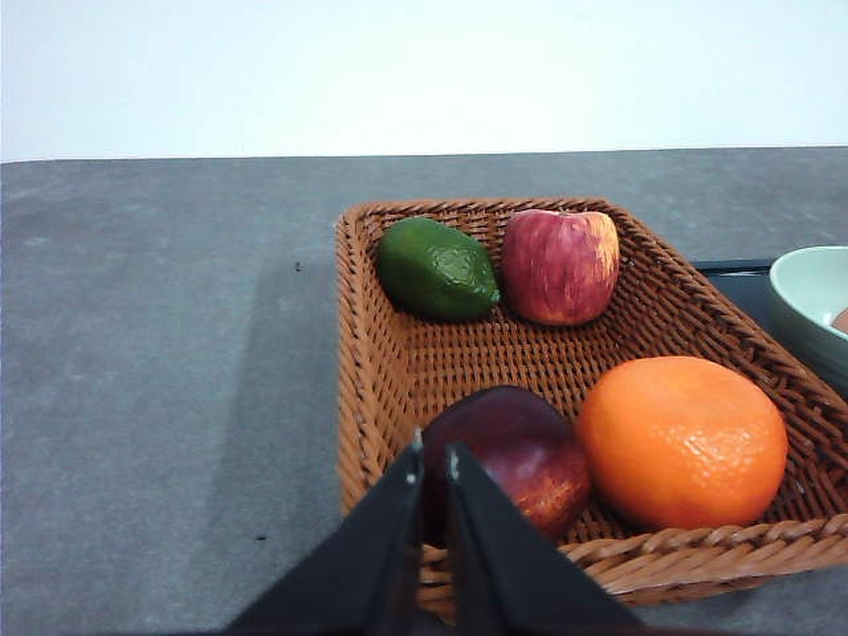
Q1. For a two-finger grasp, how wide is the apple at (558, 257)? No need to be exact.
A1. Best guess: 7 centimetres.

